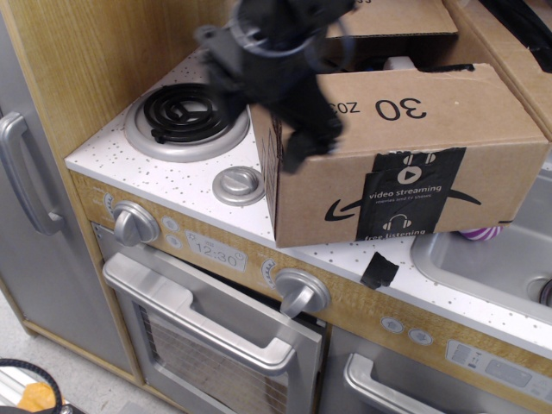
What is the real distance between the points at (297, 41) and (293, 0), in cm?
4.1
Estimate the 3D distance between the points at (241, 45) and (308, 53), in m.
0.046
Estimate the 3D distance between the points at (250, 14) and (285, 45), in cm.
2.2
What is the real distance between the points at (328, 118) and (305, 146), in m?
0.021
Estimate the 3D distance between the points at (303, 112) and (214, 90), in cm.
6.6
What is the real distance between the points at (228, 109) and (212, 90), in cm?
3.1
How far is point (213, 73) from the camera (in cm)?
31.3
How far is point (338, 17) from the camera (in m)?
0.246
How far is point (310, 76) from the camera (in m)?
0.298
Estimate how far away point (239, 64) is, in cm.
28.4
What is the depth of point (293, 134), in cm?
30.5
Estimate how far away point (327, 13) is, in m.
0.236
